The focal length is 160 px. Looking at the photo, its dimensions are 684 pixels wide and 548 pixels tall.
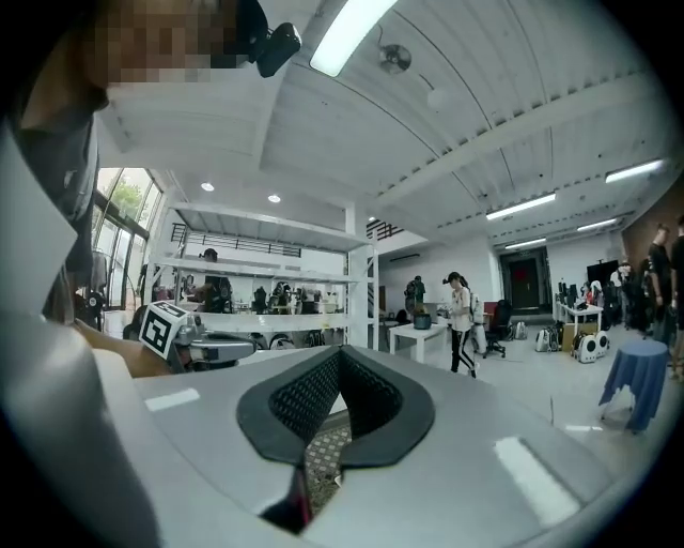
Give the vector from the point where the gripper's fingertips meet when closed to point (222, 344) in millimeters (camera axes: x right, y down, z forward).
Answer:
(-183, 64, 97)

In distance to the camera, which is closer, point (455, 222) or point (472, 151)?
point (472, 151)

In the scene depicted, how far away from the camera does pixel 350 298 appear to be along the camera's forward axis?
207.7 cm

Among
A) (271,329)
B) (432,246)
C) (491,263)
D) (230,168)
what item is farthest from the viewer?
(432,246)

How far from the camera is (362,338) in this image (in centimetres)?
196.8

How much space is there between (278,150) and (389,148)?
4.287 feet

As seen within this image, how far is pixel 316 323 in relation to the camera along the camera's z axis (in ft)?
4.285

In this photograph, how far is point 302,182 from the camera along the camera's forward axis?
1.911m

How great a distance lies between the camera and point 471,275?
374.8 centimetres

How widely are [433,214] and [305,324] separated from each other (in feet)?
10.509

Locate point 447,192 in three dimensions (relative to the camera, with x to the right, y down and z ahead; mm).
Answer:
(1702, -1275, 2239)

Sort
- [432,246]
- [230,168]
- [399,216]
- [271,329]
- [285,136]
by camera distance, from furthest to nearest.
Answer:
[432,246] > [399,216] > [230,168] > [285,136] > [271,329]

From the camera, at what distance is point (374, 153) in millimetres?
1666

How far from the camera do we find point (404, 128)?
1285mm

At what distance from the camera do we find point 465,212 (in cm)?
273.4

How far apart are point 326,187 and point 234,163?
127.6 centimetres

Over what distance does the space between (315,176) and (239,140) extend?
1.053 metres

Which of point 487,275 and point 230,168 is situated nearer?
point 230,168

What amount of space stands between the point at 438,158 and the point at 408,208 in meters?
1.288

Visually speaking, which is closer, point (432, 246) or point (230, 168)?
point (230, 168)

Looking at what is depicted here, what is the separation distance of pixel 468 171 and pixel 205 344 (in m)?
2.876

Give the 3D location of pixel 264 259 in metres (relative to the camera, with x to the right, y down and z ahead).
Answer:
(-3.714, -0.459, 7.043)

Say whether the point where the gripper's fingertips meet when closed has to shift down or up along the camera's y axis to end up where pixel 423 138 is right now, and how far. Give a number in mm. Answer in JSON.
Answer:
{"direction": "up", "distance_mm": 1483}

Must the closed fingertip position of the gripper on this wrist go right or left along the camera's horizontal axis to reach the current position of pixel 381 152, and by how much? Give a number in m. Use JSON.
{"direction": "right", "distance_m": 0.446}

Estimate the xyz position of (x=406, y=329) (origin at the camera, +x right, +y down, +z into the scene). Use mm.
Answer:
(963, 920, 2299)

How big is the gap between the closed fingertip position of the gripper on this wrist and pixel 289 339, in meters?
2.085

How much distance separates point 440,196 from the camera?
2378 millimetres
